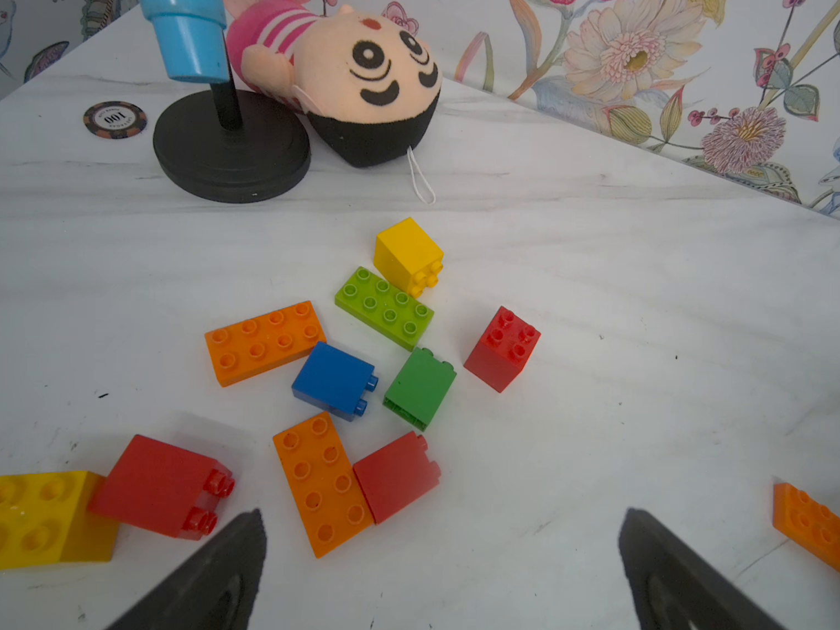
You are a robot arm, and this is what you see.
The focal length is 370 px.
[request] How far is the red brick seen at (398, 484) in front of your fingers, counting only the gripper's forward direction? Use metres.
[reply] 0.081 metres
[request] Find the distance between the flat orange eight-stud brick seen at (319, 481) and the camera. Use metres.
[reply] 0.198 metres
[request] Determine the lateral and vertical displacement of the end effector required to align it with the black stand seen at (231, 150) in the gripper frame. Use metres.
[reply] left 0.161 metres, up 0.070 metres
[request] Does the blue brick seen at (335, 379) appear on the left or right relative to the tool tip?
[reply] left
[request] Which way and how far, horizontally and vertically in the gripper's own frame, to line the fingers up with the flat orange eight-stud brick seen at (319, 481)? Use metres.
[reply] left 0.067 metres, down 0.072 metres
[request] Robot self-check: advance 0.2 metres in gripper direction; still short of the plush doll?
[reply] yes
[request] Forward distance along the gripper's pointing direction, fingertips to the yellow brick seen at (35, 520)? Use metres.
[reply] 0.034 metres
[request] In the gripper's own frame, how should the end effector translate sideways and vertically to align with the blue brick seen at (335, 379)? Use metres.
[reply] left 0.064 metres, down 0.039 metres
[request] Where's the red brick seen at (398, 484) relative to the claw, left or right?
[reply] left
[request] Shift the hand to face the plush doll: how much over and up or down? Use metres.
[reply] left 0.053 metres, up 0.112 metres
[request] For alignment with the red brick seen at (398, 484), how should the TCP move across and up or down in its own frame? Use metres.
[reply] left 0.025 metres, down 0.076 metres
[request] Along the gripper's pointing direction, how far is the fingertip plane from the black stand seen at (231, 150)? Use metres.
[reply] 0.243 metres
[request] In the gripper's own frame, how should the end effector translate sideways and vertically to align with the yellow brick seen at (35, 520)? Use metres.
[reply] left 0.159 metres, down 0.041 metres
